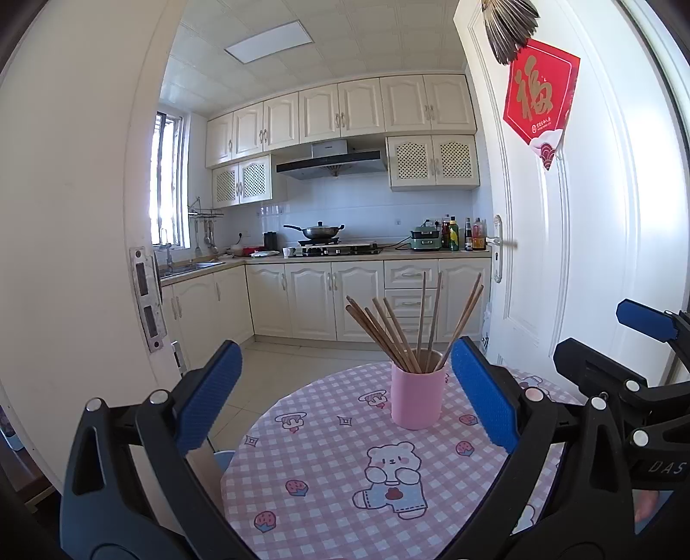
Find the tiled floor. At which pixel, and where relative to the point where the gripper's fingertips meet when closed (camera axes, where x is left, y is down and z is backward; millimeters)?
(276, 366), offset (536, 732, -1738)

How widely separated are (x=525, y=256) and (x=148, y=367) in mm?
939

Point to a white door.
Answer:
[582,259]

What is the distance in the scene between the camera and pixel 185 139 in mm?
2064

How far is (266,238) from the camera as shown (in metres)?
2.600

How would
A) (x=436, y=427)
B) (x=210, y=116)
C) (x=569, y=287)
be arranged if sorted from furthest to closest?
(x=210, y=116)
(x=569, y=287)
(x=436, y=427)

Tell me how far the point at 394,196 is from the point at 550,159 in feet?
6.276

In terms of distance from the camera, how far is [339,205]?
2494 mm

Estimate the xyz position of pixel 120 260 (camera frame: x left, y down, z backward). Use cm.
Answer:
(27.2, -0.6, -23.3)

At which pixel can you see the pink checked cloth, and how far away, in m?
[328,487], 0.242 m

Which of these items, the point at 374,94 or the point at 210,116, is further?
the point at 210,116

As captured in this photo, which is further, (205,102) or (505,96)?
(205,102)

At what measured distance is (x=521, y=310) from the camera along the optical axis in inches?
28.66

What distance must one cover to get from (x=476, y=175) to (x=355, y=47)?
138.7 cm

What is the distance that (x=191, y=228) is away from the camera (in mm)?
2239

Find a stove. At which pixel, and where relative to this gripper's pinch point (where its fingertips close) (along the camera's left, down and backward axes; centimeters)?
(332, 248), offset (12.0, -17.6, -204.7)

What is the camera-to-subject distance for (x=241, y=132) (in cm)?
221.6

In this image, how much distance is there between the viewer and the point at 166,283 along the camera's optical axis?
135.9 centimetres

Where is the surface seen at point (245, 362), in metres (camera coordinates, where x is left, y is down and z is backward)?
(0.810, 0.775, -1.913)

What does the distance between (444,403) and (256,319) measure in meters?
2.167

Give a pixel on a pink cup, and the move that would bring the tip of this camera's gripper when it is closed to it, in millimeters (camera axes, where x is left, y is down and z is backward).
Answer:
[417,396], offset (-98, 149, -201)

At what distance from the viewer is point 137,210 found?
260 millimetres
